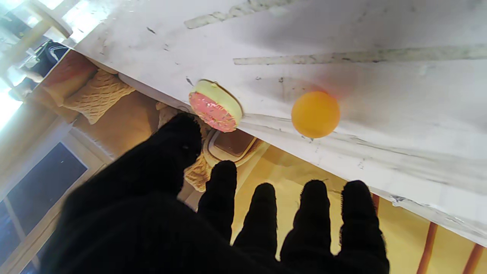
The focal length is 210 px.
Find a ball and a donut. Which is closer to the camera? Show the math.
Ball: pixel (315, 114), depth ≈ 16.5 cm
Donut: pixel (216, 106), depth ≈ 27.1 cm
Depths: 16.5 < 27.1
Closer to the camera: ball
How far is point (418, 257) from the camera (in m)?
0.326
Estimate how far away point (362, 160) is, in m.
0.249
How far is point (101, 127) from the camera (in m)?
0.646
